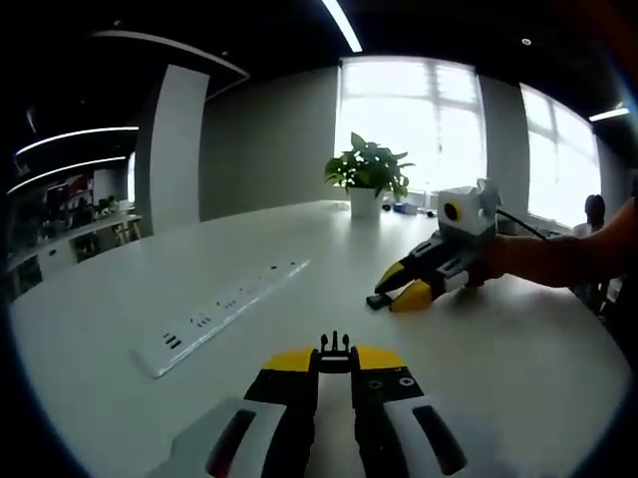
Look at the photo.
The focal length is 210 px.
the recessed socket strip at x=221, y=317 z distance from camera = 20.0 cm
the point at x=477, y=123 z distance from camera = 158.9 cm
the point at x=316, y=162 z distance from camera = 218.5 cm
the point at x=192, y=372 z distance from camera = 12.2 cm
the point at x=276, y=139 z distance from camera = 220.7 cm
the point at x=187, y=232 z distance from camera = 57.4 cm
